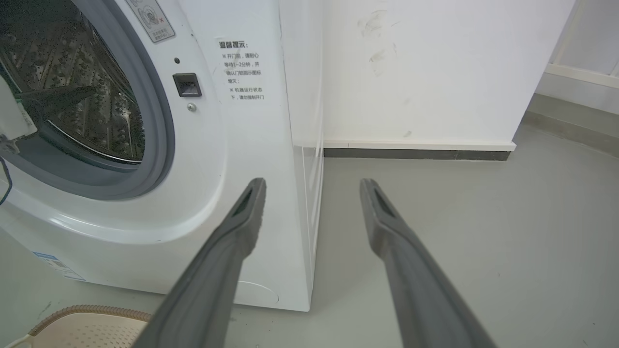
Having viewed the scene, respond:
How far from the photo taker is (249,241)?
8.7 cm

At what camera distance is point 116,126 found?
22.53 inches

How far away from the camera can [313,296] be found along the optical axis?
1.738 feet

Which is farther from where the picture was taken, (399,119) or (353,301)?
(399,119)

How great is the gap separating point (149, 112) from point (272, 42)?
160mm

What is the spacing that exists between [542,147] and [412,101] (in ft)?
2.04

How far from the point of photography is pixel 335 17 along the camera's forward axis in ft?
2.21

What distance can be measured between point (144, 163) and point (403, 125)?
782 millimetres

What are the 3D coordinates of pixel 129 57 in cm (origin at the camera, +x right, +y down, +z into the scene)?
(-16.5, -10.4, 21.4)

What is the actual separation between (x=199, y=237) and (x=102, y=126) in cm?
43.3

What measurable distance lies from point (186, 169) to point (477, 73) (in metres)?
0.83

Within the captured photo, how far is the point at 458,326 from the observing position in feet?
0.18

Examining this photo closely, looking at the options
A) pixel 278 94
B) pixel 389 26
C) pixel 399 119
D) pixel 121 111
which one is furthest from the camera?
pixel 399 119

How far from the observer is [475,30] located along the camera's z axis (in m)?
0.64

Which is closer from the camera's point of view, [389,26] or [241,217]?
[241,217]

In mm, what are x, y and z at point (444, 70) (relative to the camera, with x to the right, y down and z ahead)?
(413, -304, 713)

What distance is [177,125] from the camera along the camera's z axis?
0.26 meters

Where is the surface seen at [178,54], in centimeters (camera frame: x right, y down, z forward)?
(-11.6, -10.4, 21.0)

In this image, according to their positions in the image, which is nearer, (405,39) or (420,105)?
(405,39)

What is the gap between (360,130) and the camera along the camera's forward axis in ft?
2.89

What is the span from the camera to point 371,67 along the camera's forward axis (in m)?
0.74

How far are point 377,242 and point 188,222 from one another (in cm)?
33.8

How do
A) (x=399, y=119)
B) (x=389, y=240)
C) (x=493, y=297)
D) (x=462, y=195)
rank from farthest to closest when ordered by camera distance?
(x=399, y=119), (x=462, y=195), (x=493, y=297), (x=389, y=240)
